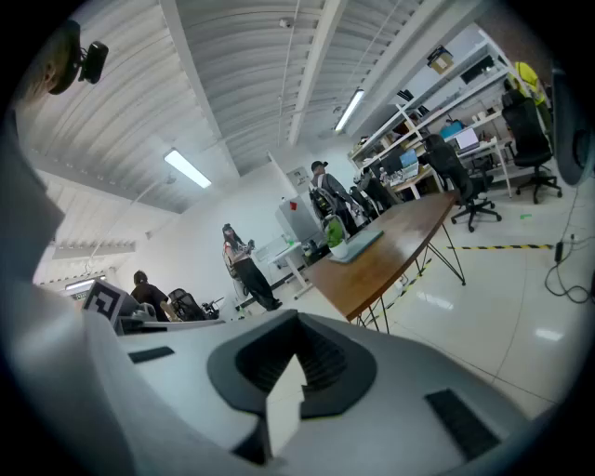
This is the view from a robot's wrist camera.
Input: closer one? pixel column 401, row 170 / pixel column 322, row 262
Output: Pixel column 322, row 262
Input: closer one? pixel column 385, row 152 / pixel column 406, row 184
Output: Pixel column 406, row 184
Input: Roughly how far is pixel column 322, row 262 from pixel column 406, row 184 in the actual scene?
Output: 1.86 meters
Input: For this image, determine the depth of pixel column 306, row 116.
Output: 2.55 meters
